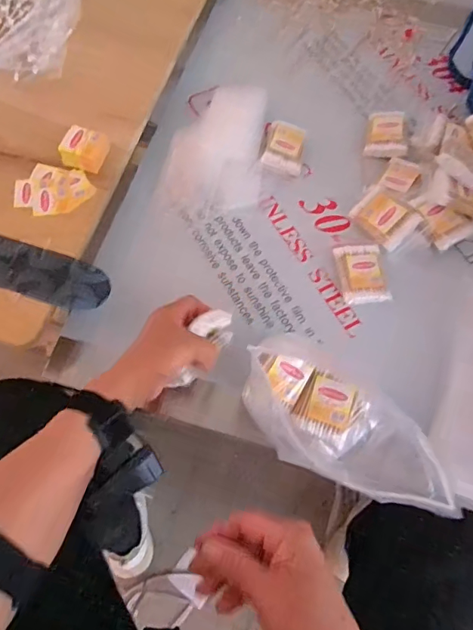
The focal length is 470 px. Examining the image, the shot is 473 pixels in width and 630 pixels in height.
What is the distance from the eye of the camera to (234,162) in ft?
2.060

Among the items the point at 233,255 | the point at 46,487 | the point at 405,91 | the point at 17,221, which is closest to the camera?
the point at 46,487

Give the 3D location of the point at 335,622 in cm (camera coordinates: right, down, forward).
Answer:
(5.9, 18.4, 28.2)

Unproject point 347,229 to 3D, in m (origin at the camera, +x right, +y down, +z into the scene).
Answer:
(0.146, -0.113, 0.614)

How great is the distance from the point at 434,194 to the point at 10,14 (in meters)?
0.619

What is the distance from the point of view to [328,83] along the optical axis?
0.720m

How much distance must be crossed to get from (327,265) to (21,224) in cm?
36.8

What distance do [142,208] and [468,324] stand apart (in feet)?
1.388

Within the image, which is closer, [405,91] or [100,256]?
[100,256]

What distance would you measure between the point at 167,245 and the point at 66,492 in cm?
33.6

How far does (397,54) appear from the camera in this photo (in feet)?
2.435

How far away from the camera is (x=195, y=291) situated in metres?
0.565

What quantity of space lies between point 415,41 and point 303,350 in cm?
56.5

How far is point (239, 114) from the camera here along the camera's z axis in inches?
25.54

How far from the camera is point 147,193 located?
605 mm

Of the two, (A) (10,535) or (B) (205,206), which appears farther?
(B) (205,206)

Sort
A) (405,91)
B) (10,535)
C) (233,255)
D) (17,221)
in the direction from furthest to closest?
(405,91) > (233,255) > (17,221) > (10,535)

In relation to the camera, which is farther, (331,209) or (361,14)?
(361,14)

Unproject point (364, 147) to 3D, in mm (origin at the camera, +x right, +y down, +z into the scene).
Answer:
(179, -235, 654)

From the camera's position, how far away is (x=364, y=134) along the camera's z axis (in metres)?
0.668

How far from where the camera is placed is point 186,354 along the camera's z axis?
0.424 metres

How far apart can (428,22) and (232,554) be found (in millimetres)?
851

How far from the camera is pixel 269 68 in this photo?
28.52 inches
